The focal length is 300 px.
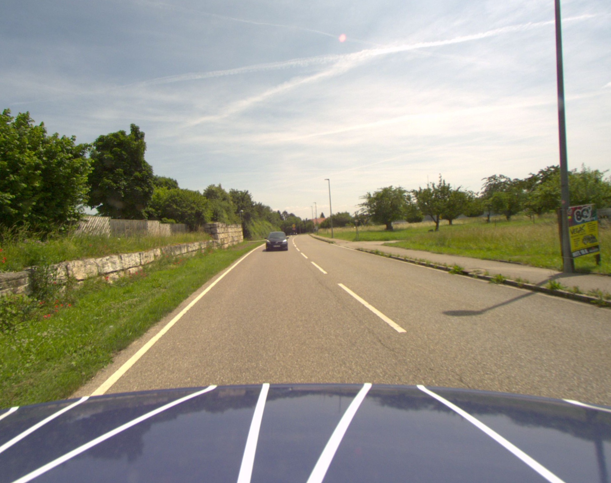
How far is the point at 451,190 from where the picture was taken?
3574 cm

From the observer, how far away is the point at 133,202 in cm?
1921

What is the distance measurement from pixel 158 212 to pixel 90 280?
21184 millimetres

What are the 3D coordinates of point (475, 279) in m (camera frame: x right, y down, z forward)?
(4.50, 1.01, 8.90)

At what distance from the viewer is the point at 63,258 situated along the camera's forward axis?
7327 mm

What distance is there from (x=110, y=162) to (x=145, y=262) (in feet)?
37.9

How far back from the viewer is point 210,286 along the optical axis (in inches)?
362

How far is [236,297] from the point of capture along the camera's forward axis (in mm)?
7527

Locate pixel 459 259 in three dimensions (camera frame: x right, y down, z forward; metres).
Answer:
(5.79, 0.66, 12.53)

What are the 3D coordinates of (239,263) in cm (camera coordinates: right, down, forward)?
(-354, 115, 1539)

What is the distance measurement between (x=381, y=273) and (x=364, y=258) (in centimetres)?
513

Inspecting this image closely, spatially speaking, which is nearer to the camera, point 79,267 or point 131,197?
point 79,267

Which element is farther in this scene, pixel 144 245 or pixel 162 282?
pixel 144 245

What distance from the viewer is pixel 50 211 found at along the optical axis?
8.37 metres

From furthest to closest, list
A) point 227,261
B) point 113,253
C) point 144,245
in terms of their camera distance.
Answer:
point 227,261 → point 144,245 → point 113,253

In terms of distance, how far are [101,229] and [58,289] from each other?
4.53m

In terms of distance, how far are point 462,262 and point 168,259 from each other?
11693 millimetres

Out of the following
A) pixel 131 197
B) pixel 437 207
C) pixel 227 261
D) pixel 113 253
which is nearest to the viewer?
pixel 113 253

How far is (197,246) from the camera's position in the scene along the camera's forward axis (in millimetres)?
19353

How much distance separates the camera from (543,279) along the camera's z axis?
26.7 ft

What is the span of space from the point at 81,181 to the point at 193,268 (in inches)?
231

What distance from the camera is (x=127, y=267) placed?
9771 millimetres

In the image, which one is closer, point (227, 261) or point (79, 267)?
point (79, 267)
